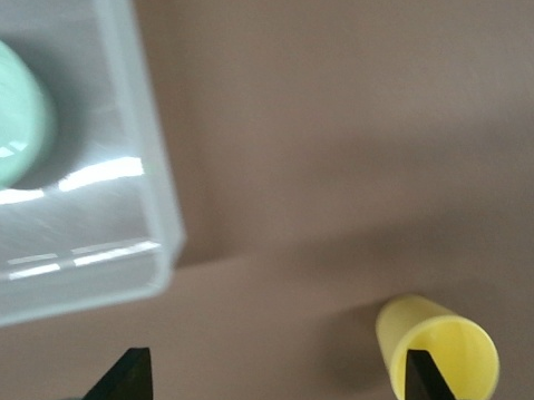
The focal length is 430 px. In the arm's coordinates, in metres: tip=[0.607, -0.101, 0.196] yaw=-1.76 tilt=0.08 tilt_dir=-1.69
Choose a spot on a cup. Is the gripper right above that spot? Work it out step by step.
Cup: at (411, 323)
Spot straight below the gripper: (275, 267)
Gap right in the image: about 0.097 m
Gap up in the image: about -0.031 m
Image right, in the arm's axes = (cos(yaw), sin(yaw)) = (cos(-1.76), sin(-1.76)) = (-0.188, -0.982)
Image up, in the arm's axes = (-sin(yaw), cos(yaw)) = (0.982, -0.188)
Move = gap right * image right + gap up * image up = 0.097 * (-0.188, -0.982) + (-0.031) * (0.982, -0.188) = (-0.049, -0.089) m
Goal = tip + move = (0.607, -0.101) + (-0.049, -0.089) = (0.558, -0.190) m
Distance to move = sqrt((-0.049)^2 + (-0.089)^2) = 0.102 m
Lined up (within 0.02 m)? 0.102 >= 0.02, so no
